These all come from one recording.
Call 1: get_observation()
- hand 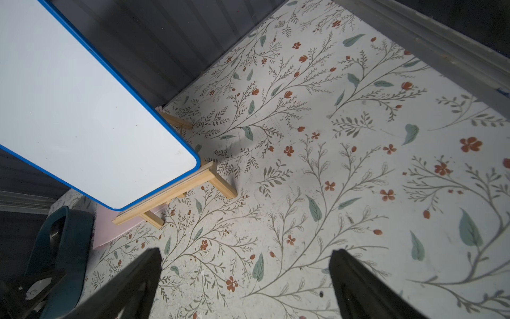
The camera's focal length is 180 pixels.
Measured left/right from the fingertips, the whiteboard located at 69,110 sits 0.21 m left.
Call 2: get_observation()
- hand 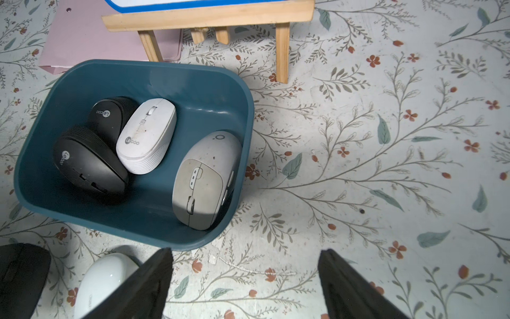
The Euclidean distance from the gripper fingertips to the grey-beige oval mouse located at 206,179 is 0.10 m.
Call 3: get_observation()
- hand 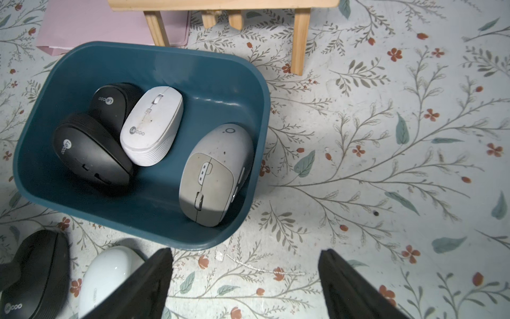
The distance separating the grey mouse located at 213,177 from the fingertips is 0.09 m.
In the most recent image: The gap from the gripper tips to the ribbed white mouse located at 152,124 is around 0.18 m.
